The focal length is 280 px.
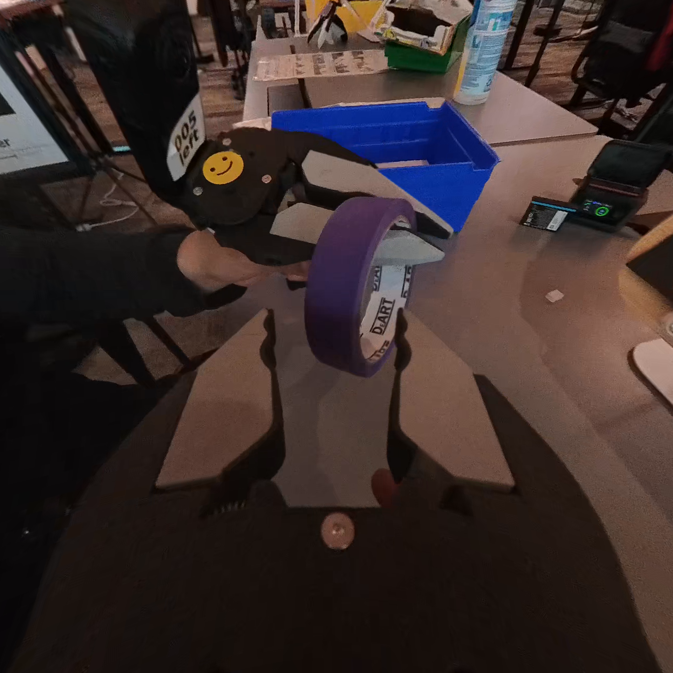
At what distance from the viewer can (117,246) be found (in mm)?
275

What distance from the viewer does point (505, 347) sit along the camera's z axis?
0.302 meters

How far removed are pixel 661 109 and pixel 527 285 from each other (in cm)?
146.0

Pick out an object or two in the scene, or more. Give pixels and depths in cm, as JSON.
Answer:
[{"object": "spray bottle", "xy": [480, 54], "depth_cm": 62.5}, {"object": "purple tape roll", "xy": [342, 287], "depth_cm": 11.8}, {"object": "blue bin", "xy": [437, 153], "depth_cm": 47.6}]

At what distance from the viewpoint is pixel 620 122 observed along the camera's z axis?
206.9 centimetres

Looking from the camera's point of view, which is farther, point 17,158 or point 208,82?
point 208,82

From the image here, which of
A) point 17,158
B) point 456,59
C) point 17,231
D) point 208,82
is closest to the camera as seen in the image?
point 17,231

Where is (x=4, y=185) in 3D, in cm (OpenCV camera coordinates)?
(-54.5, -24.8, 46.4)

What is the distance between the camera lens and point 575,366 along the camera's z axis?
0.943 feet

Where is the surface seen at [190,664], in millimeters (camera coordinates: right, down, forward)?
(-19, 42, 37)

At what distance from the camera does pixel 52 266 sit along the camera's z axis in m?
0.279

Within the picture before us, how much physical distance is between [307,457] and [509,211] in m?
0.470

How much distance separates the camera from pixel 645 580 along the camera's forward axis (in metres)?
0.193

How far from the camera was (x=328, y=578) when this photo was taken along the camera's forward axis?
1.73 inches

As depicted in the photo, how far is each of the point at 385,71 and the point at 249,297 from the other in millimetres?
989

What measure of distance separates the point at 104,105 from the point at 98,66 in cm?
448.1

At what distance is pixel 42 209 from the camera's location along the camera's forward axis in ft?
1.986

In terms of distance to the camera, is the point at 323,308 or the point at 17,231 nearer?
the point at 323,308
